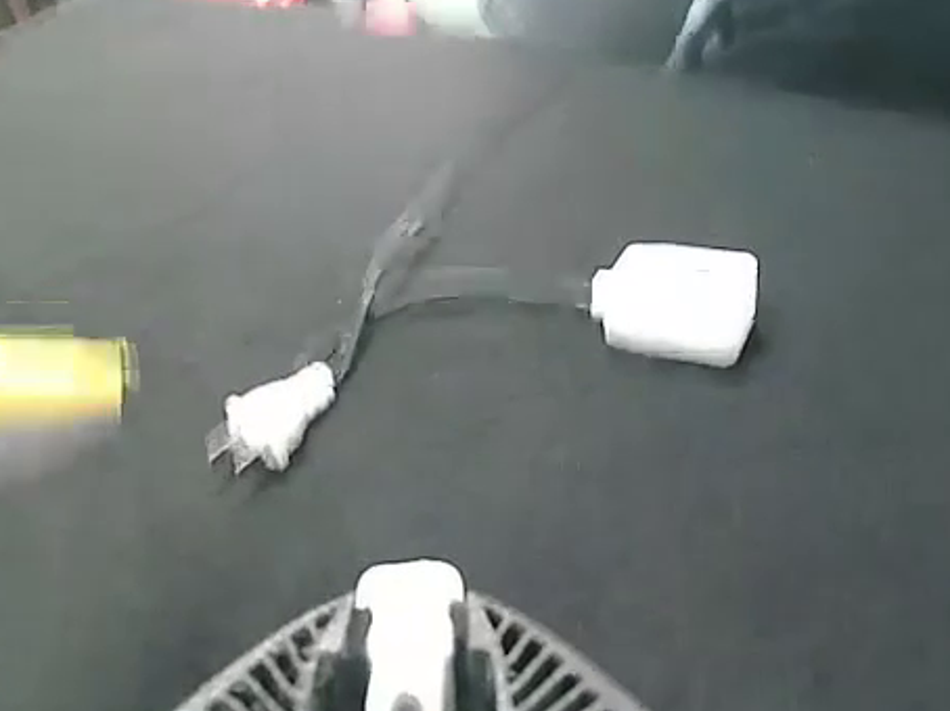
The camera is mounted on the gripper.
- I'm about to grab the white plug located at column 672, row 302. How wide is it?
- 2.1 inches.
